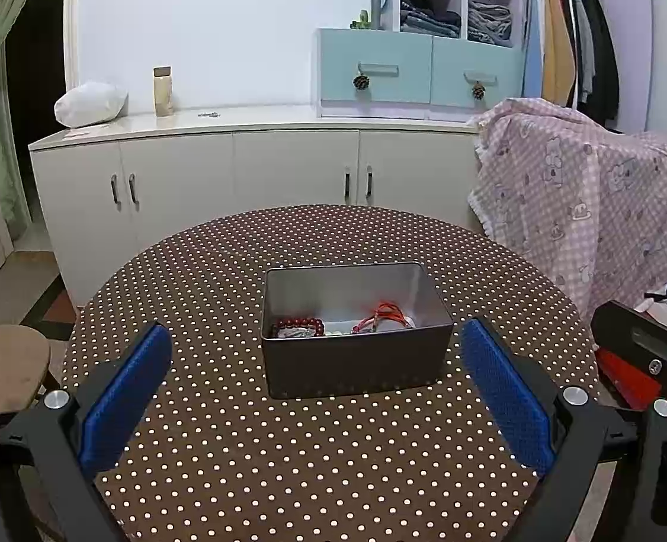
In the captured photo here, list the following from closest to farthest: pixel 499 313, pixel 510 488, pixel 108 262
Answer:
pixel 510 488, pixel 499 313, pixel 108 262

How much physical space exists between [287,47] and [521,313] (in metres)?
1.314

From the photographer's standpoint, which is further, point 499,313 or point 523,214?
point 523,214

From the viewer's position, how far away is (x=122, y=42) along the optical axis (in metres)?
1.121

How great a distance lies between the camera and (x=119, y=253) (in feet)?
3.700

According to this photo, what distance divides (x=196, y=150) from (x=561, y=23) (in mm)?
1337

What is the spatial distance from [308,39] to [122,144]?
814 mm

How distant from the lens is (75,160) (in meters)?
0.933

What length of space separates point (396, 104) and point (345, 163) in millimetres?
272

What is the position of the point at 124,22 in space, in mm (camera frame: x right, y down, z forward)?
(-874, -1004, 1074)

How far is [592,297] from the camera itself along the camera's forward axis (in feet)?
2.767

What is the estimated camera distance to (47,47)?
126.6cm

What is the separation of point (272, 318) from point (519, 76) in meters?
1.226

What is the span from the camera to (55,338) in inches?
46.02

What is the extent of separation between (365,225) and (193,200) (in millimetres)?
722

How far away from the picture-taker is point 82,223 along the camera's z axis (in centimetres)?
104.7

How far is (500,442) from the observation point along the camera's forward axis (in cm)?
23.7

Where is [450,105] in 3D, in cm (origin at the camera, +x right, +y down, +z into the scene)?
(40.1, -54.3, 109.1)

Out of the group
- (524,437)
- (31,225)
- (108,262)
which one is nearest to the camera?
(524,437)

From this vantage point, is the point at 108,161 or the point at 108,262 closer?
the point at 108,161

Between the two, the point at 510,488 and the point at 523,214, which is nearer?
the point at 510,488

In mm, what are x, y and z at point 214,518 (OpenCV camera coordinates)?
(-71, 160, 184)

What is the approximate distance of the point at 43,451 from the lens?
0.164ft
